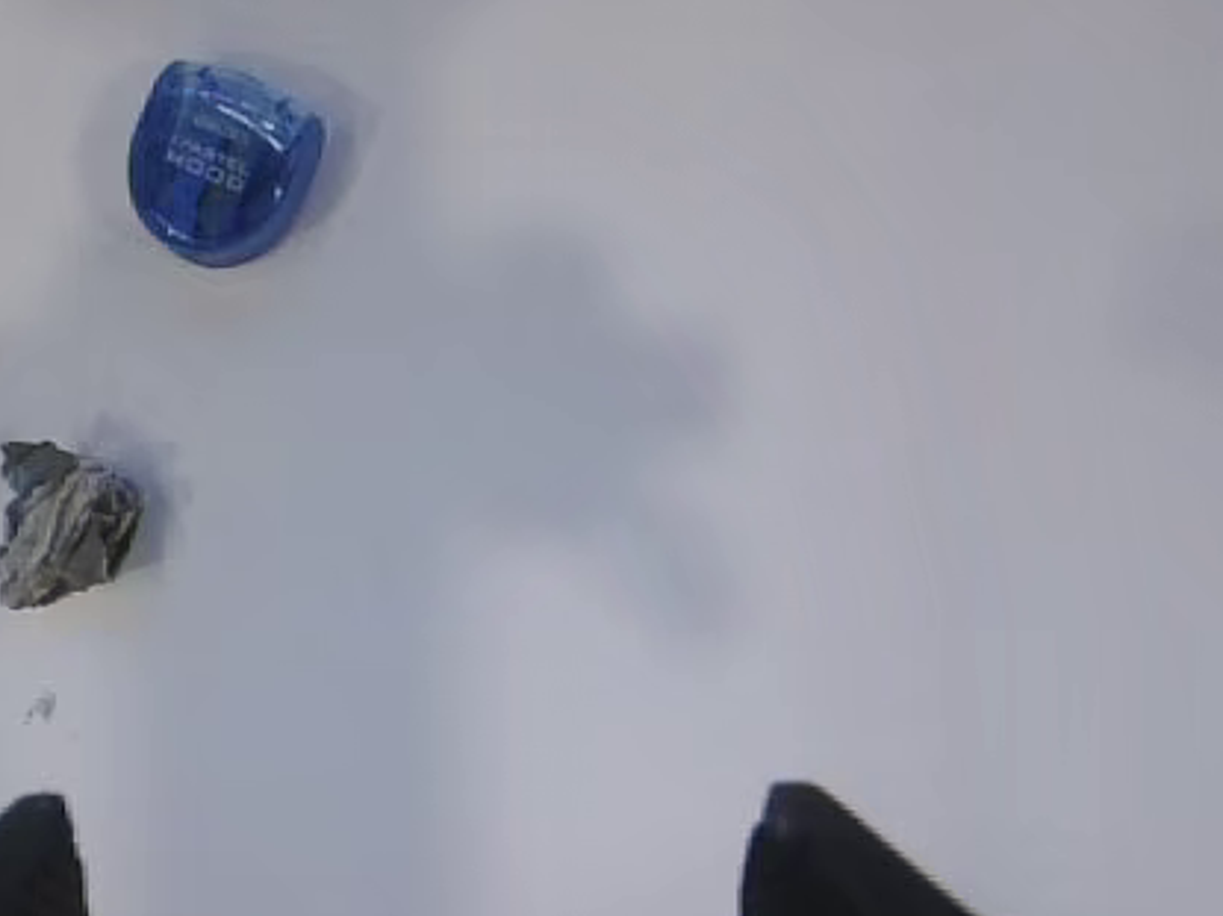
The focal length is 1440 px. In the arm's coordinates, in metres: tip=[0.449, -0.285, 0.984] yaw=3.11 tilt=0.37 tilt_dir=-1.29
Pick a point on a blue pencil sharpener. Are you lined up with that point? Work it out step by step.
Blue pencil sharpener: pixel (222, 157)
Where the gripper would land: (488, 579)
Gap right in the picture ~ -0.055 m
Gap up in the picture ~ 0.088 m
Picture right, in the arm's axes = (cos(yaw), sin(yaw)) = (cos(3.11), sin(3.11)) = (-1.000, 0.032)
Picture up, in the arm's axes = (-sin(yaw), cos(yaw)) = (-0.032, -1.000)
Move = gap right * picture right + gap up * picture up = -0.055 * (-1.000, 0.032) + 0.088 * (-0.032, -1.000) = (0.052, -0.090) m
New position = tip + move = (0.449, -0.285) + (0.052, -0.090) = (0.501, -0.375) m
Distance to move = sqrt(0.052**2 + (-0.090)**2) = 0.104 m
Lined up (within 0.02 m)? 0.104 >= 0.02, so no
